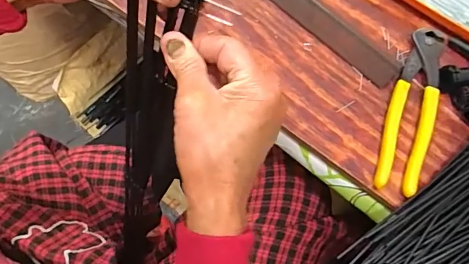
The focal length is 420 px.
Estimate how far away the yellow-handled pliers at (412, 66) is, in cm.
38.8
